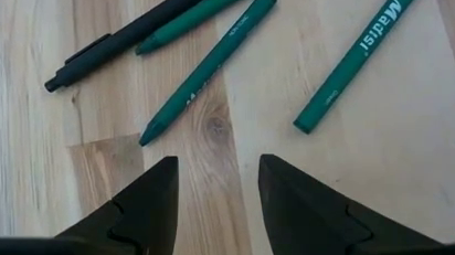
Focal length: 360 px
Starting from the middle of the photo, should the arm slide left or right to avoid the green crayon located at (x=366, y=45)?
a. right b. left
=> b
Rotate the picture 90 degrees clockwise: which edge, top or bottom, is the green crayon now closer to?
a. top b. bottom
=> b
